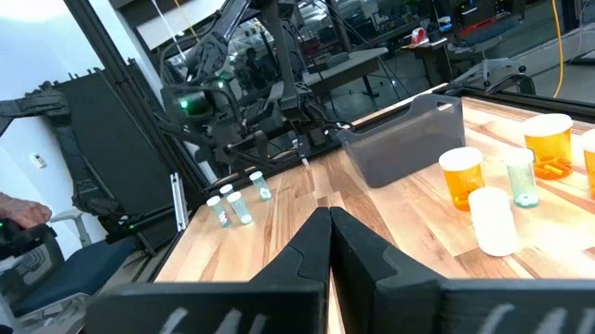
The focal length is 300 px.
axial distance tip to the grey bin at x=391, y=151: 0.351 m
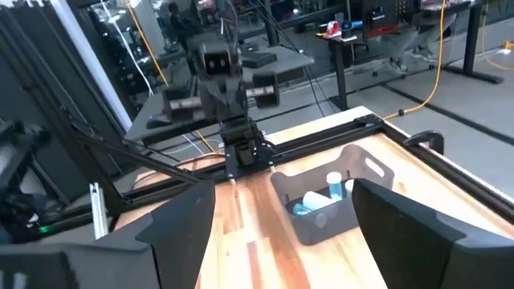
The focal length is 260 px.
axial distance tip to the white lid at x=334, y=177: 0.338 m
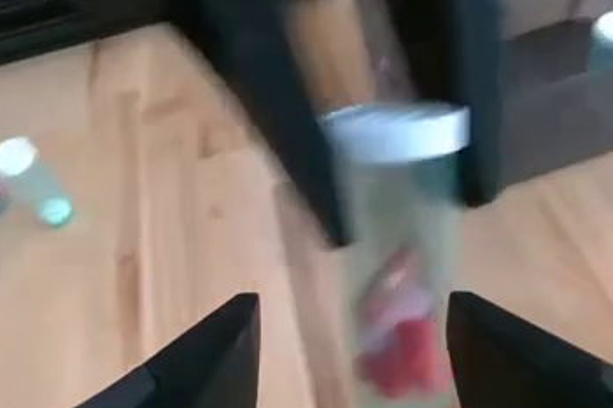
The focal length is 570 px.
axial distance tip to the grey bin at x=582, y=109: 0.196 m
